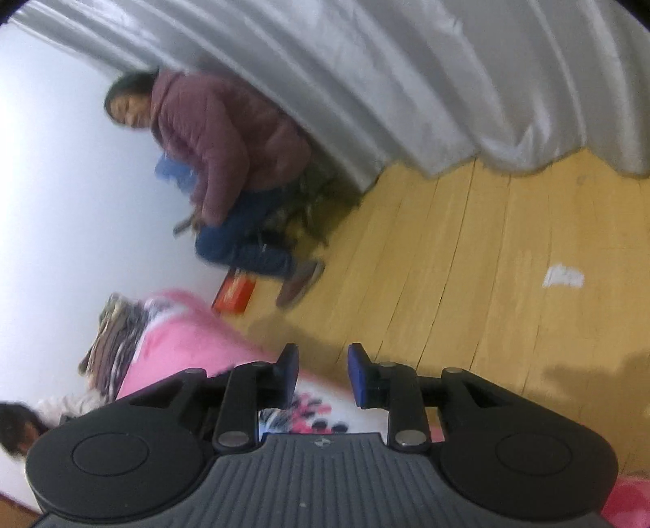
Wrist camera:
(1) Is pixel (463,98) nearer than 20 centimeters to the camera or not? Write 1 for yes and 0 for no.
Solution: 0
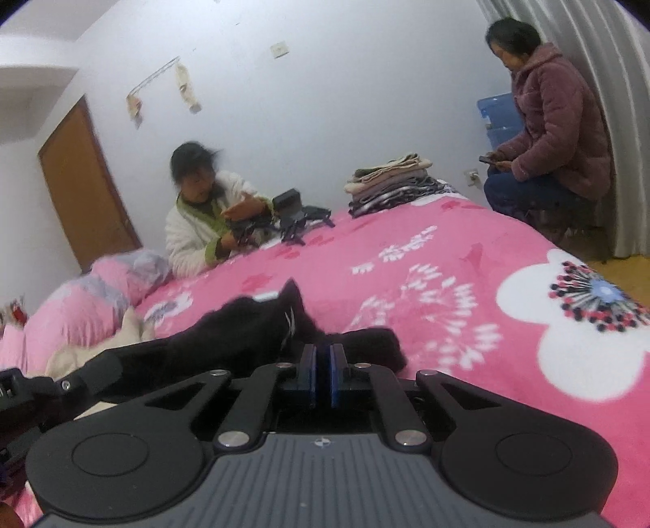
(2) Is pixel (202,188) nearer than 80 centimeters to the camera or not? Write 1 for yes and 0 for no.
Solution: 0
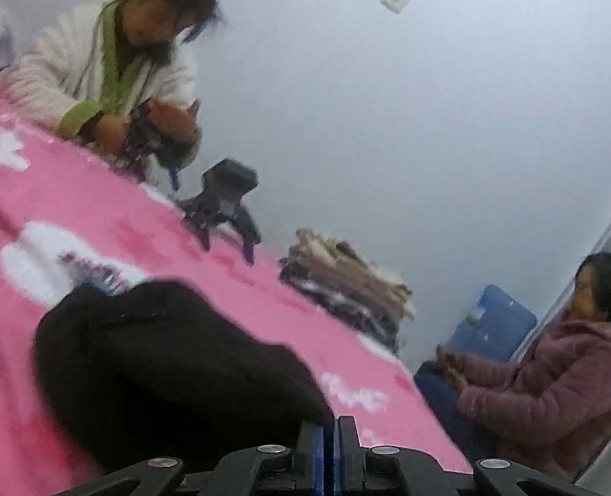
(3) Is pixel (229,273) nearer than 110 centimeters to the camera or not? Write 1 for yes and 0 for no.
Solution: 1
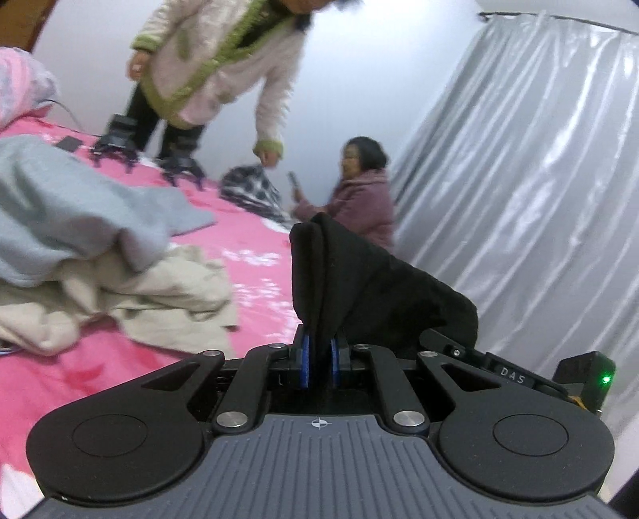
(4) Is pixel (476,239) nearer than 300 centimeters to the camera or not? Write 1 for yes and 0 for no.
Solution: 1
